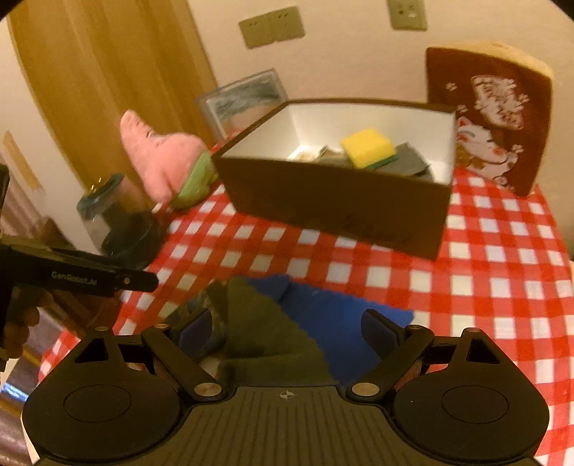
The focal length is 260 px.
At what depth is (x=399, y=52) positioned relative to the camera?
18.08 inches

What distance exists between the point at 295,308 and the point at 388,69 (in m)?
0.585

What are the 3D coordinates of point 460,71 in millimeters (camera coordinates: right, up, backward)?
(277, 280, -286)

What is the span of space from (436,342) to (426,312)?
216 mm

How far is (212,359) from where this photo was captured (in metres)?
0.290

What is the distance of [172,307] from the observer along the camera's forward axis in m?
0.364

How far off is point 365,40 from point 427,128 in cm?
29.2

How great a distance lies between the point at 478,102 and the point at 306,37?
440 mm

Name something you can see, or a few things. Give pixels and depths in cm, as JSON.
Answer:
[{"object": "olive cloth", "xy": [261, 323], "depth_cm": 27.5}]

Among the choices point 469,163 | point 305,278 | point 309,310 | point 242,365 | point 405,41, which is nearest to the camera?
point 242,365

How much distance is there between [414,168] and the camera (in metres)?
0.353

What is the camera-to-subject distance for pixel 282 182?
0.347 metres

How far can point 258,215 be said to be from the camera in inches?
17.51

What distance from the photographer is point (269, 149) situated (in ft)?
1.659

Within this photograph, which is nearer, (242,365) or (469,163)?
(242,365)

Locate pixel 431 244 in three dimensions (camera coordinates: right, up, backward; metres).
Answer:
(0.174, 0.005, -0.287)

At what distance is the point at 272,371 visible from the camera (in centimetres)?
24.1

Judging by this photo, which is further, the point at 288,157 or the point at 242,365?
the point at 288,157
